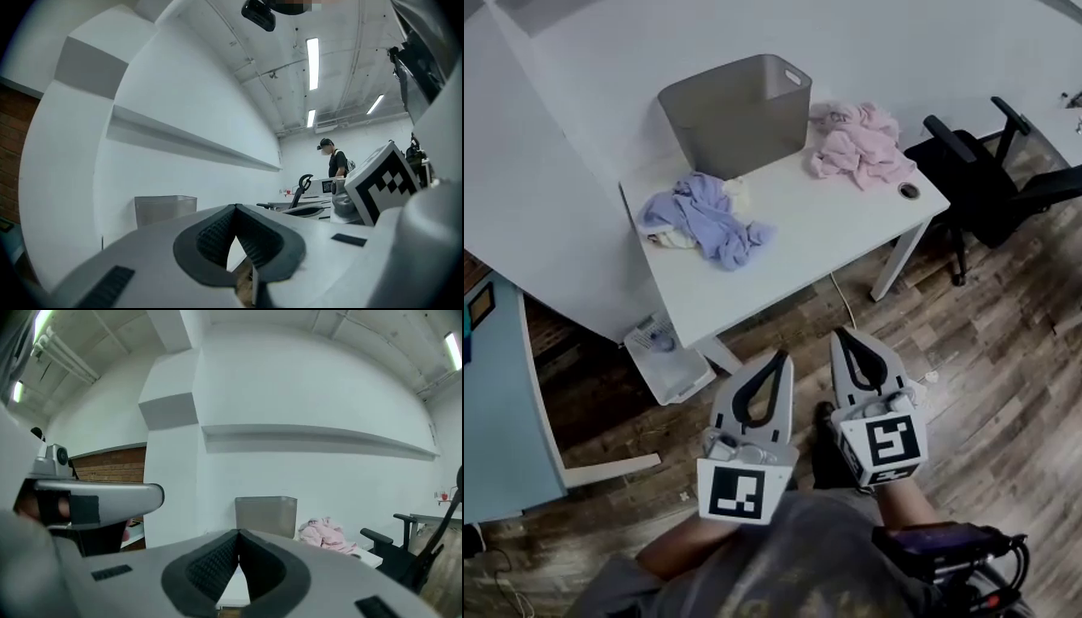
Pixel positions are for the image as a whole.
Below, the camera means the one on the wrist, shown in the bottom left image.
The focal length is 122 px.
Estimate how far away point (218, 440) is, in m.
0.916
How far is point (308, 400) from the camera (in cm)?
77.4
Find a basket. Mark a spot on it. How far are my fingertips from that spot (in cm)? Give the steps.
Where the fingertips would meet: at (232, 530), depth ≈ 10.7 cm
Basket: at (264, 516), depth ≈ 63.1 cm
Forward = object depth − fingertip depth = 63.1 − 10.7 = 52.4 cm
Right of the fingertips ≈ 14.2 cm
Down from the fingertips ≈ 18.1 cm
Total distance = √(forward² + right² + down²) = √(52.4² + 14.2² + 18.1²) = 57.2 cm
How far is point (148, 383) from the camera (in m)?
0.632
